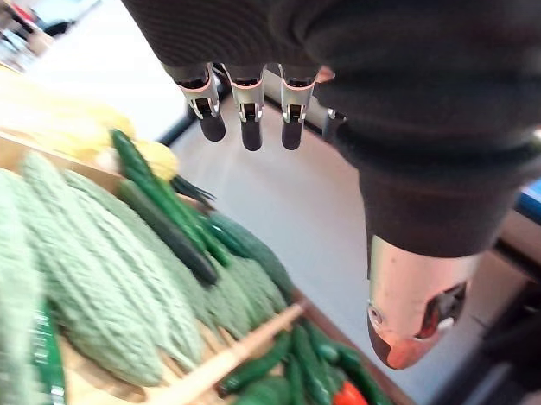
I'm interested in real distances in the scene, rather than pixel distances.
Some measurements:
As the crow flies, the point at (x=257, y=136) to the point at (x=211, y=79) is 0.069 m.
As the crow flies, the point at (x=418, y=229) to the point at (x=485, y=212) is 0.015 m.
As the crow flies, the point at (x=242, y=22) to the point at (x=296, y=57) is 0.017 m.
